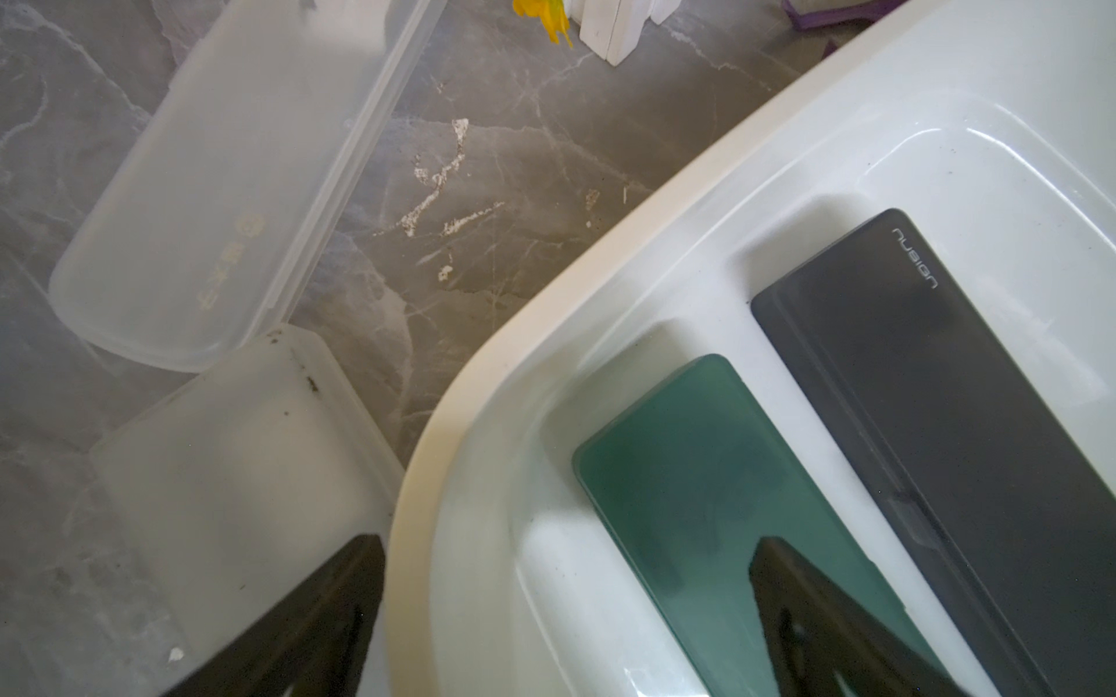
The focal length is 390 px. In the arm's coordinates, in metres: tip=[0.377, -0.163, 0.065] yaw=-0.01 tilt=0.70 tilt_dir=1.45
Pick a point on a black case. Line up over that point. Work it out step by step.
Black case: pixel (936, 392)
Spot straight below the gripper: (547, 510)
Gap right in the picture ≈ 0.152 m
Gap up in the picture ≈ 0.042 m
Picture right, in the arm's axes = (cos(yaw), sin(yaw)) = (cos(-0.01), sin(-0.01)) = (1.000, -0.010)
Picture up, in the arm's axes = (-sin(yaw), cos(yaw)) = (0.010, 1.000)
Move = gap right × picture right + gap up × picture up = 0.152 × (1.000, -0.010) + 0.042 × (0.010, 1.000) = (0.152, 0.040) m
Goal = tip + move = (0.377, -0.163) + (0.152, 0.040) = (0.529, -0.123) m
Distance to move = √(0.152² + 0.040²) = 0.157 m
Already lined up (within 0.02 m)? 0.157 ≥ 0.02, so no
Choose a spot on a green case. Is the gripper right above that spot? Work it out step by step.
Green case: pixel (694, 470)
Spot straight below the gripper: (547, 510)
Gap right in the picture ≈ 0.052 m
Gap up in the picture ≈ 0.016 m
Picture right, in the arm's axes = (cos(yaw), sin(yaw)) = (cos(-0.01), sin(-0.01)) = (1.000, -0.010)
Picture up, in the arm's axes = (-sin(yaw), cos(yaw)) = (0.010, 1.000)
Move = gap right × picture right + gap up × picture up = 0.052 × (1.000, -0.010) + 0.016 × (0.010, 1.000) = (0.052, 0.015) m
Goal = tip + move = (0.377, -0.163) + (0.052, 0.015) = (0.429, -0.148) m
Distance to move = √(0.052² + 0.015²) = 0.054 m
Lined up (within 0.02 m)? 0.054 ≥ 0.02, so no
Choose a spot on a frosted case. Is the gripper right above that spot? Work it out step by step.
Frosted case: pixel (242, 459)
Spot straight below the gripper: (547, 510)
Gap right in the picture ≈ -0.101 m
Gap up in the picture ≈ 0.021 m
Picture right, in the arm's axes = (cos(yaw), sin(yaw)) = (cos(-0.01), sin(-0.01)) = (1.000, -0.010)
Picture up, in the arm's axes = (-sin(yaw), cos(yaw)) = (0.010, 1.000)
Move = gap right × picture right + gap up × picture up = -0.101 × (1.000, -0.010) + 0.021 × (0.010, 1.000) = (-0.101, 0.022) m
Goal = tip + move = (0.377, -0.163) + (-0.101, 0.022) = (0.276, -0.141) m
Distance to move = √((-0.101)² + 0.022²) = 0.103 m
Lined up (within 0.02 m)? 0.103 ≥ 0.02, so no
